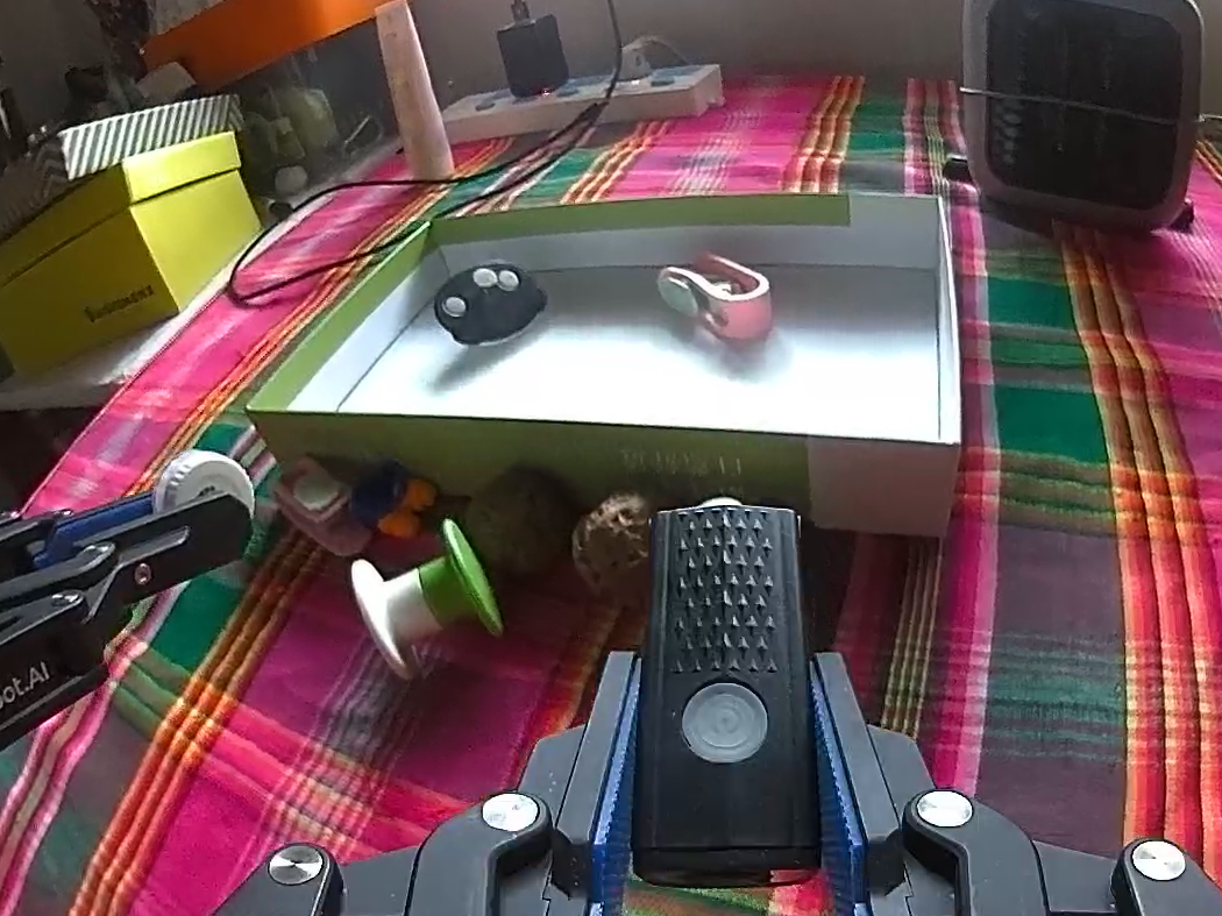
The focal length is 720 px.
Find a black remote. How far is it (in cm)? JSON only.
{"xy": [724, 799], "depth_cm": 9.6}
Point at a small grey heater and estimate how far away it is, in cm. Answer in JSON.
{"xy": [1080, 52], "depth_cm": 24.6}
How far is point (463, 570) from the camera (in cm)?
16.6
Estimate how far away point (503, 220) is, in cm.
30.7
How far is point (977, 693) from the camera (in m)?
0.158
